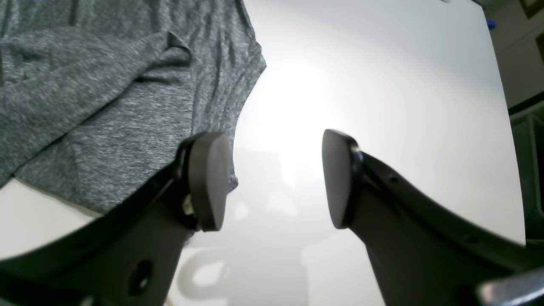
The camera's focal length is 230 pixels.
I want to know how far pixel <293, 18> is from the camera. No need to be exact. Don't use digits. Answer: Three hundred sixteen millimetres.
I'm trying to figure out if pixel <271, 253> or pixel <388, 23> is closer to the camera. Which? Answer: Pixel <271, 253>.
Distance of pixel <341, 191> from the lens? No need to be exact. Don't use digits. Answer: Ninety-one millimetres.
Estimate depth: pixel <132, 67>. No need to be exact. Don't use digits. Answer: Two hundred twenty-five millimetres.
If I'm looking through this camera, how far away is pixel <502, 136>? No need to be exact. Don't use digits. Answer: Four hundred nine millimetres.
Need depth of pixel <477, 124> from the camera. No need to be exact. Don't use digits. Answer: Three hundred ninety-four millimetres.
